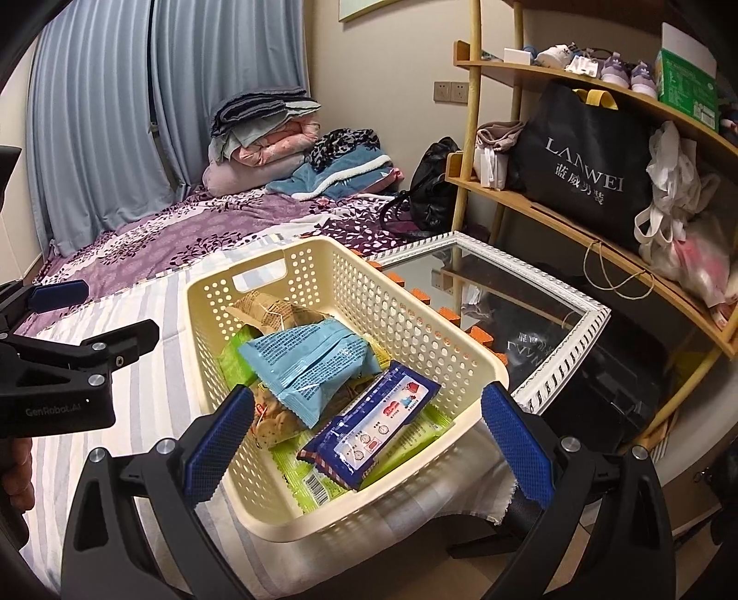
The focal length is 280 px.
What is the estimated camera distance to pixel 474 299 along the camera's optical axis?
44.6 cm

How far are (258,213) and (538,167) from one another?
3.120 feet

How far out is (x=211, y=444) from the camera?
0.235ft

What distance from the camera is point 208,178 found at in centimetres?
122.9

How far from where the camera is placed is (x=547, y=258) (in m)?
0.75

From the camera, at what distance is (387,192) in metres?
1.23

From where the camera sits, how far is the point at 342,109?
131.9 centimetres

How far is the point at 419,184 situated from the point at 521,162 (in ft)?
1.24

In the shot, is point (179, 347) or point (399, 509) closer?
point (399, 509)

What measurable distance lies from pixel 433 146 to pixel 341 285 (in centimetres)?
74.6

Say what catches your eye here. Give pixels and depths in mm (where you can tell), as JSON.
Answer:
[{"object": "cream basket", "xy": [277, 503], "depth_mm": 168}, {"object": "dark blue packet", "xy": [369, 429], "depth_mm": 191}, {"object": "light blue packet", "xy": [314, 365], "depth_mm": 215}, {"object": "mirror", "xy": [568, 323]}]

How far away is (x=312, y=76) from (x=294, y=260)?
70.99 inches

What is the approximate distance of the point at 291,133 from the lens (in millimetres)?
1228

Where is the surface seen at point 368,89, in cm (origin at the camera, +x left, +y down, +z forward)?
(0.0, -105.2, 110.3)

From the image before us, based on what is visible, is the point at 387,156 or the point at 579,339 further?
the point at 387,156

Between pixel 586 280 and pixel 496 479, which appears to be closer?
pixel 496 479

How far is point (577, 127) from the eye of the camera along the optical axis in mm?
324

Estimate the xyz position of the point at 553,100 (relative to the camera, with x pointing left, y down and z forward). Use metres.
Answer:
(-0.364, -0.399, 0.357)
